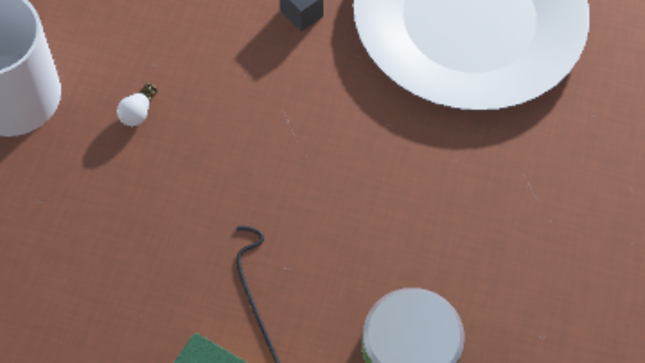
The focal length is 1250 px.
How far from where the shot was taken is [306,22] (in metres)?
1.212

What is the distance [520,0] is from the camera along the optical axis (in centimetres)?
123.5

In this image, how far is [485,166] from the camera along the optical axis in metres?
1.155

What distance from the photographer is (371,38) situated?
3.928 ft

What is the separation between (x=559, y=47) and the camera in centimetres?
120.1

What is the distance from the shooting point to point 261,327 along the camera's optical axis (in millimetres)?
1076

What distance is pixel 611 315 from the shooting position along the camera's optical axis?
109.0 centimetres

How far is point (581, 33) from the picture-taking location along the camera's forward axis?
120.3cm

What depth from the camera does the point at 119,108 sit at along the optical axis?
1.151 m

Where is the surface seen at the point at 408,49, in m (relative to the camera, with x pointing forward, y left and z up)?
(1.203, -0.083, 0.127)
